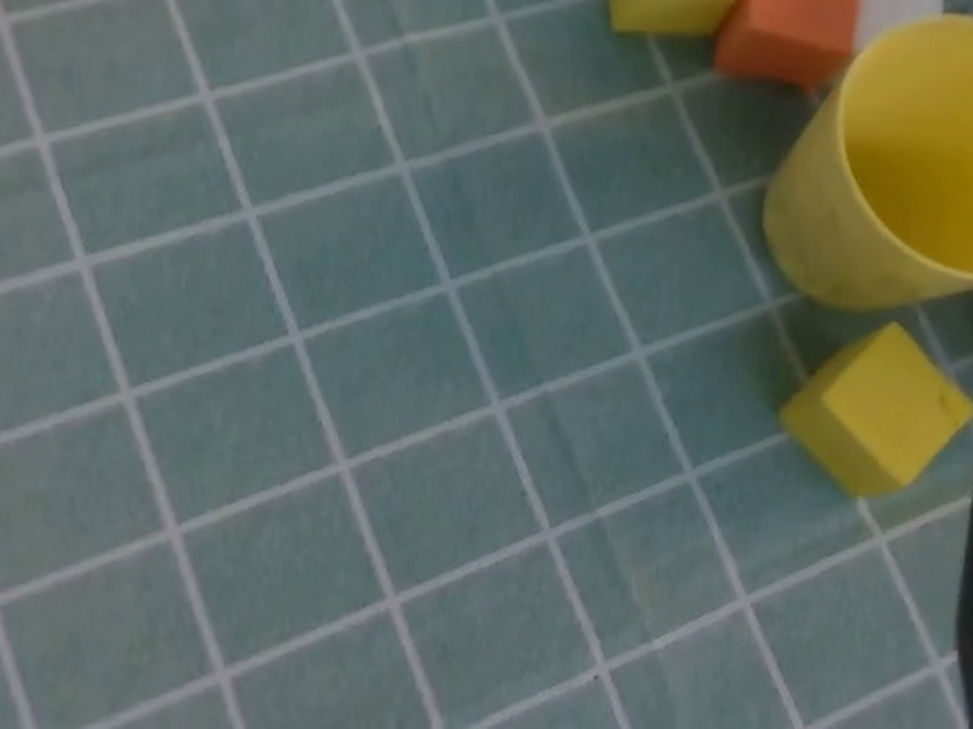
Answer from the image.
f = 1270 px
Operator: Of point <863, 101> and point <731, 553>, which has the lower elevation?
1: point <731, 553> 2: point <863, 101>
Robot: 1
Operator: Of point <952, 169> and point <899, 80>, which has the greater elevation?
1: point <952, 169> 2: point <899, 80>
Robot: 2
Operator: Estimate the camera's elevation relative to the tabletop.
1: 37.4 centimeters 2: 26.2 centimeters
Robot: 1
